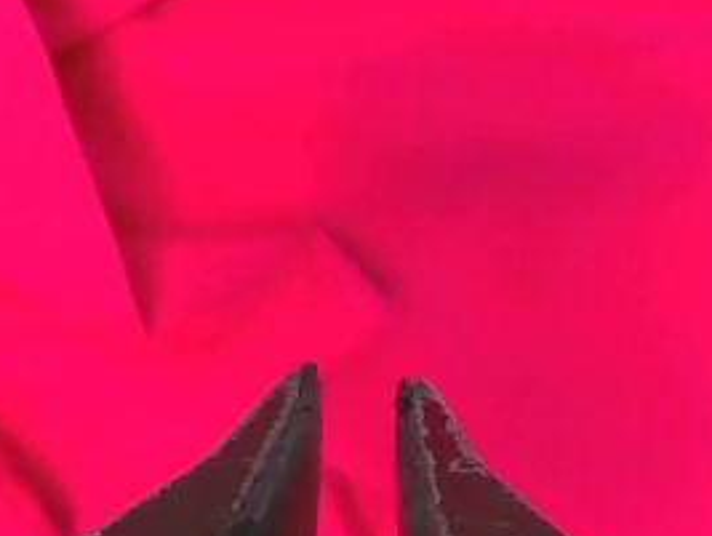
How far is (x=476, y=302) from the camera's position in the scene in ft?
0.94

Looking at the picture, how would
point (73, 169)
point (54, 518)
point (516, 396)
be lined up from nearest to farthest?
point (73, 169), point (54, 518), point (516, 396)

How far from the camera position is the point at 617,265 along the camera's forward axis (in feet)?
0.96

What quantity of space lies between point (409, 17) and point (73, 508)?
0.505 feet

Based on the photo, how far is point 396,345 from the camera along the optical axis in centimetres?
28.4

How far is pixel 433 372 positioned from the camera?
0.29 meters

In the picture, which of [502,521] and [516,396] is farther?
[516,396]

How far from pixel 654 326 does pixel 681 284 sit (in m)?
0.01

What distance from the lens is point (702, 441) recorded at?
0.31m

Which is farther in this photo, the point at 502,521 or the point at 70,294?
the point at 70,294

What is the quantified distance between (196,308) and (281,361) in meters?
0.03

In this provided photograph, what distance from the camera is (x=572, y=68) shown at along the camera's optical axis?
0.923 ft

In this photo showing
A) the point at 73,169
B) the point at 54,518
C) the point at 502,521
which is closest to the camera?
the point at 502,521

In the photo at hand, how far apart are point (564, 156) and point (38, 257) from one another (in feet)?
0.46

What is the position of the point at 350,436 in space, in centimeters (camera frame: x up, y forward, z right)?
(-4.6, 28.6, -0.1)

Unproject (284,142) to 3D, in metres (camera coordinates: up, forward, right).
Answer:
(0.032, 0.270, -0.018)

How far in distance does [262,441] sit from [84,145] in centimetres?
16.3

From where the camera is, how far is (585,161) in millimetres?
286

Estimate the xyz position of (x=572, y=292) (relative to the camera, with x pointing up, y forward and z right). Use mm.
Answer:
(-7, 291, 61)

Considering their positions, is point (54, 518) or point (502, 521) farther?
point (54, 518)

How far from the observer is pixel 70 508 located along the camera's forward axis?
272 mm

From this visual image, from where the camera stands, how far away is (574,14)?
27.9cm

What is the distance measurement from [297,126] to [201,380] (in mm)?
70
